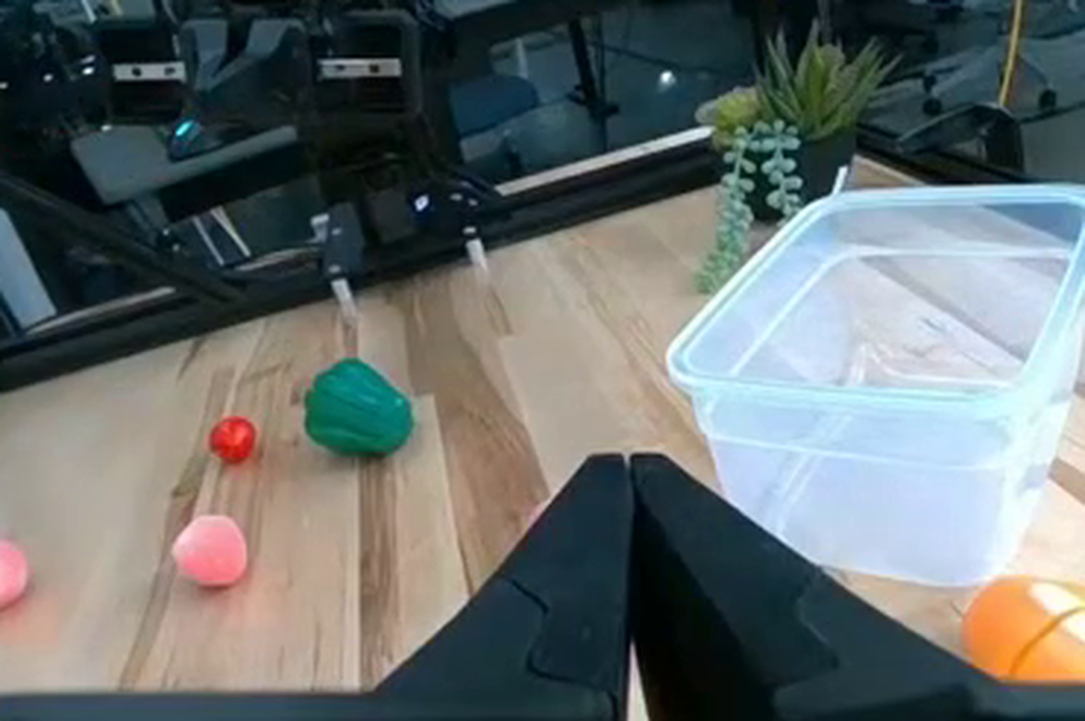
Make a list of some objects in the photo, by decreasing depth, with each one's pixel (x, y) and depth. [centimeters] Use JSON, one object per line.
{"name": "green potted plant", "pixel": [819, 95], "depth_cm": 61.3}
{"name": "small red tomato", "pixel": [233, 438], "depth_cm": 51.5}
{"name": "pink toy fruit", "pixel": [212, 552], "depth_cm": 40.9}

